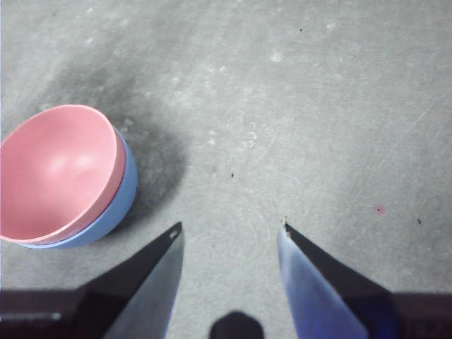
Q: Lateral shift needed to align the end effector with the blue bowl seen at (114, 207), in cm?
A: 10.8 centimeters left
Q: How close are the fingertips to the red bowl seen at (57, 170), distance-wise, in cm?
A: 32.4 centimeters
Q: What forward advance puts the fingertips level with the blue bowl seen at (114, 207), in cm?
A: 14.7 centimeters
